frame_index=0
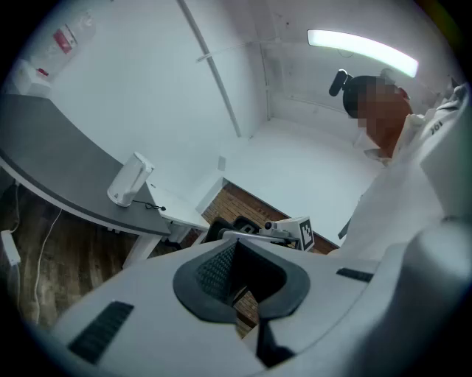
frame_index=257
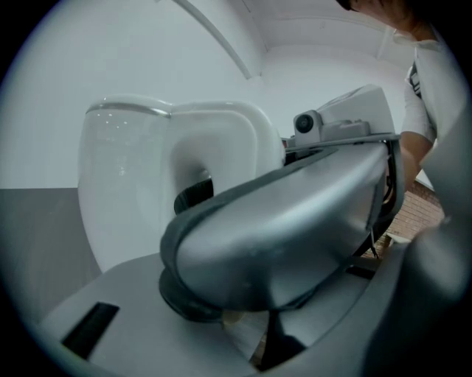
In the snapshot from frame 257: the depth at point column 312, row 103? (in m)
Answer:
0.9
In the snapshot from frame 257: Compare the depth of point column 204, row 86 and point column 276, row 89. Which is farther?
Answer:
point column 276, row 89
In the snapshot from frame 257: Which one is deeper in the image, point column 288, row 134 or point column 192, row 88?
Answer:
point column 288, row 134
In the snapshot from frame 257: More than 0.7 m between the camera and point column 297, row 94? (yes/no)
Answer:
yes
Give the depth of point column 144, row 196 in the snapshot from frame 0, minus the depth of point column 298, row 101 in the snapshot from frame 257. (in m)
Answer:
-0.3
